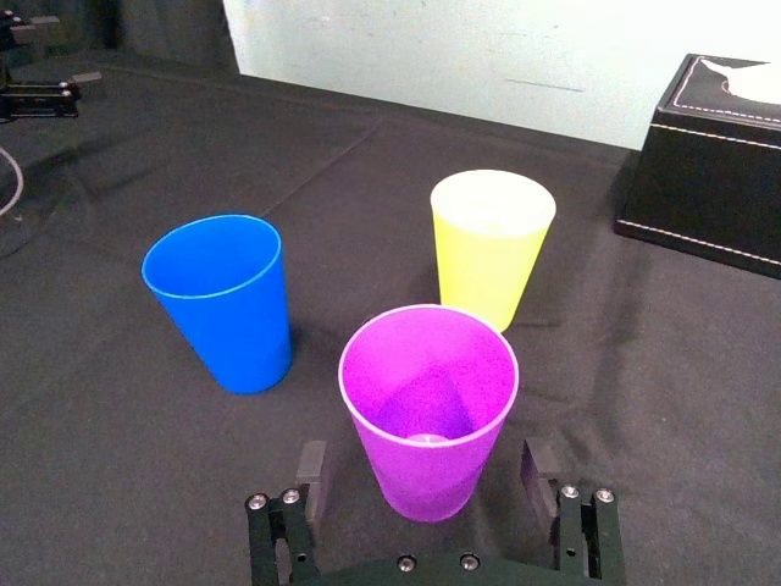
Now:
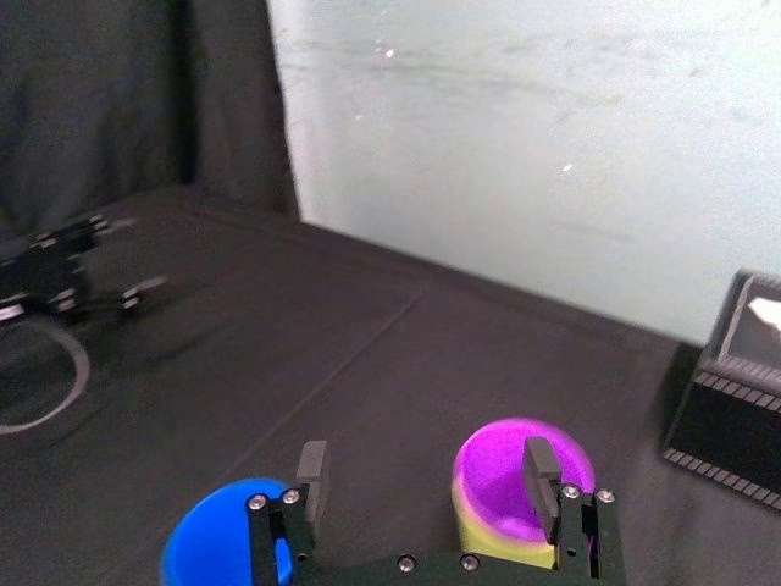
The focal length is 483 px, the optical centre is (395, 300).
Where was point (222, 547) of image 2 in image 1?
[194, 292]
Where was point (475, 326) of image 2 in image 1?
[433, 148]
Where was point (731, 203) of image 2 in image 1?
[678, 38]
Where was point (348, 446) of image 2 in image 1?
[313, 242]
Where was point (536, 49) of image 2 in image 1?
out of view
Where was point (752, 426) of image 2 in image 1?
[699, 170]
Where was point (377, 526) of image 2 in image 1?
[349, 298]
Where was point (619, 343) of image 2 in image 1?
[573, 154]
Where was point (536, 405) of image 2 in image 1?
hidden
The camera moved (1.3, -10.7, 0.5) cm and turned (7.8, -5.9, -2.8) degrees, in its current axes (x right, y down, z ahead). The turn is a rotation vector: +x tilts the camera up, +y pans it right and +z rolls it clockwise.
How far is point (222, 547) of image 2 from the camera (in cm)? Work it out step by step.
Same point in image 1: (194, 292)
Lens distortion: small
Without the rotation = (194, 292) rotated by (-7.8, 5.9, 2.8) degrees = (248, 349)
Shift in y = 349 - 547 = -198 px
Pixels from centre = 349 - 300 = 49 px
Depth = (focal length * move down - pixels from centre * move ahead) / shift = (483 * (-10.7) - 49 * 0.5) / (-198) = (-5168.1 - 24.5) / (-198) = -5192.6 / (-198) = 26.2 cm
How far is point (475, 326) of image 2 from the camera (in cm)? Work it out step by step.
Same point in image 1: (433, 148)
Lens distortion: small
Without the rotation = (433, 148) rotated by (-7.8, 5.9, 2.8) degrees = (487, 219)
Shift in y = 219 - 326 = -107 px
Pixels from centre = 219 - 300 = -81 px
Depth = (focal length * move down - pixels from centre * move ahead) / shift = (483 * (-10.7) - (-81) * 0.5) / (-107) = (-5168.1 - (-40.5)) / (-107) = -5127.6 / (-107) = 47.9 cm
